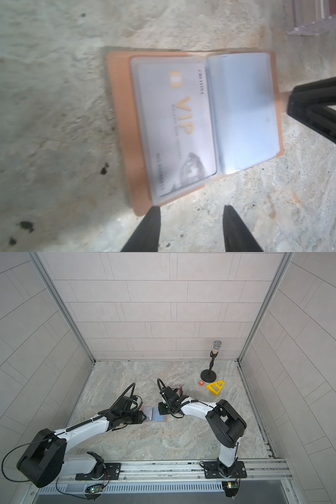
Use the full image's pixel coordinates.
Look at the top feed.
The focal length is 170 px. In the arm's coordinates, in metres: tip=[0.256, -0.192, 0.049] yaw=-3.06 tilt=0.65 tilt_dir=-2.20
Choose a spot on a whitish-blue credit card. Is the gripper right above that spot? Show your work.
Whitish-blue credit card: at (245, 111)
Going straight down, the gripper lands at: (171, 191)
Gap right in the image ≈ 0.069 m
Gap up in the image ≈ 0.056 m
Image right, in the arm's axes = (cos(yaw), sin(yaw)) = (cos(-3.06), sin(-3.06)) = (-0.997, -0.082)
Image up, in the arm's axes = (-sin(yaw), cos(yaw)) = (0.082, -0.997)
Move = gap right × image right + gap up × image up = 0.069 × (-0.997, -0.082) + 0.056 × (0.082, -0.997) = (-0.064, -0.061) m
New position = tip + move = (0.256, -0.192) + (-0.064, -0.061) = (0.192, -0.253) m
Distance to move = √((-0.064)² + (-0.061)²) = 0.088 m
Lined up (within 0.02 m)? 0.088 ≥ 0.02, so no
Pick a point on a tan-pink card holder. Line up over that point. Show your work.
Tan-pink card holder: at (122, 113)
Going straight down, the gripper lands at: (171, 191)
Gap right in the image ≈ -0.033 m
Gap up in the image ≈ 0.053 m
Image right, in the arm's axes = (cos(yaw), sin(yaw)) = (cos(-3.06), sin(-3.06)) = (-0.997, -0.082)
Image up, in the arm's axes = (-sin(yaw), cos(yaw)) = (0.082, -0.997)
Move = gap right × image right + gap up × image up = -0.033 × (-0.997, -0.082) + 0.053 × (0.082, -0.997) = (0.037, -0.050) m
New position = tip + move = (0.256, -0.192) + (0.037, -0.050) = (0.293, -0.242) m
Distance to move = √(0.037² + (-0.050)²) = 0.062 m
Lined up already (within 0.02 m)? 0.062 ≥ 0.02, so no
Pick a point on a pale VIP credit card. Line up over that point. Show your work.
Pale VIP credit card: at (175, 124)
Going straight down, the gripper lands at: (171, 191)
Gap right in the image ≈ 0.003 m
Gap up in the image ≈ 0.046 m
Image right, in the arm's axes = (cos(yaw), sin(yaw)) = (cos(-3.06), sin(-3.06)) = (-0.997, -0.082)
Image up, in the arm's axes = (-sin(yaw), cos(yaw)) = (0.082, -0.997)
Move = gap right × image right + gap up × image up = 0.003 × (-0.997, -0.082) + 0.046 × (0.082, -0.997) = (0.001, -0.046) m
New position = tip + move = (0.256, -0.192) + (0.001, -0.046) = (0.257, -0.238) m
Distance to move = √(0.001² + (-0.046)²) = 0.046 m
Lined up already (within 0.02 m)? 0.046 ≥ 0.02, so no
